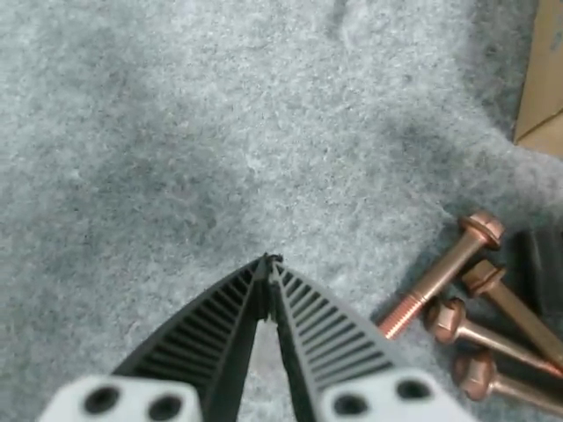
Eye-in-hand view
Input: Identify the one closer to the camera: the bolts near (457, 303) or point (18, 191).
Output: The bolts near (457, 303), I think.
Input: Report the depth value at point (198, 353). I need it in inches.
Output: The depth is 3.5 inches.
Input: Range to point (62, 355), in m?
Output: Roughly 0.181 meters from the viewpoint.
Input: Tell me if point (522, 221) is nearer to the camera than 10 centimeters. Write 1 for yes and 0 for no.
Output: 0
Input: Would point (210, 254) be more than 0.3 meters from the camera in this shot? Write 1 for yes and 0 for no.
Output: 0
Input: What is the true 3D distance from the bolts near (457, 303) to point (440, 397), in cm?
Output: That's roughly 10.7 centimeters.
